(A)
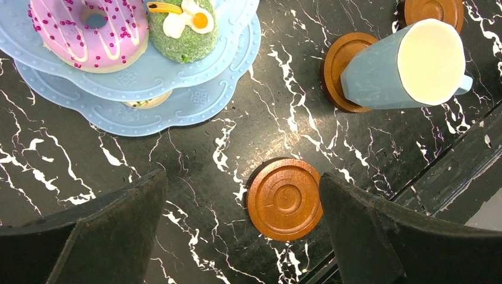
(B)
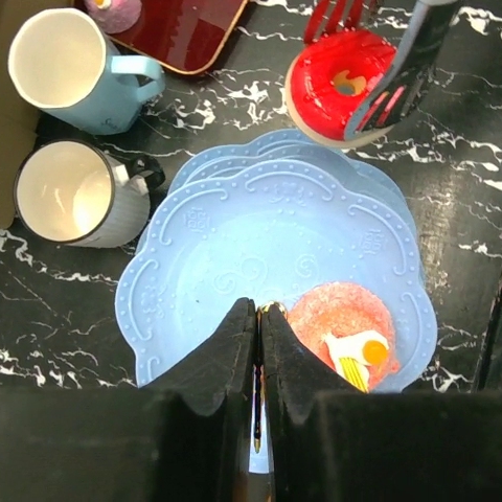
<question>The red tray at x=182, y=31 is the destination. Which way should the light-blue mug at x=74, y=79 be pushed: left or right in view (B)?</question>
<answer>Right</answer>
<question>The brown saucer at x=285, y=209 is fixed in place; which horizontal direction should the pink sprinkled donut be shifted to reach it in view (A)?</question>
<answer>Right</answer>
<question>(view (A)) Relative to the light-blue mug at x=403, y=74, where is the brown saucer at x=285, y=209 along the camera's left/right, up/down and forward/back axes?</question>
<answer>96 mm left; 153 mm down; 101 mm forward</answer>
